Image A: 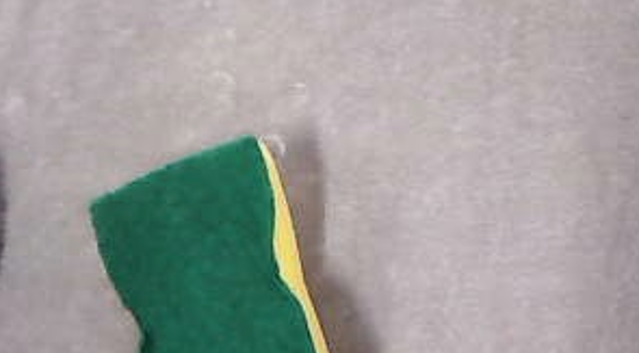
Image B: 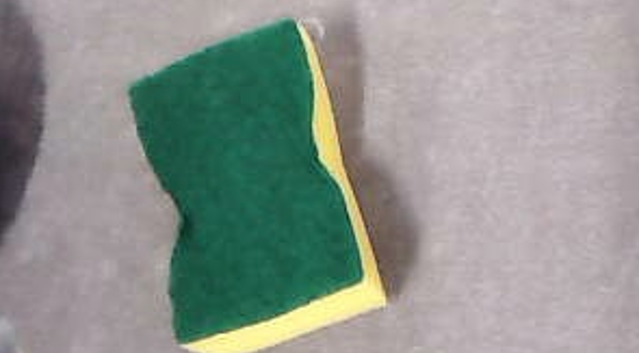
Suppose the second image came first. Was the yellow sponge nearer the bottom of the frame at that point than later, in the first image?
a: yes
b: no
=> b
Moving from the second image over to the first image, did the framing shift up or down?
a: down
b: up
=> b
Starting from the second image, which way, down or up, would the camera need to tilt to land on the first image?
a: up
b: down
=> a
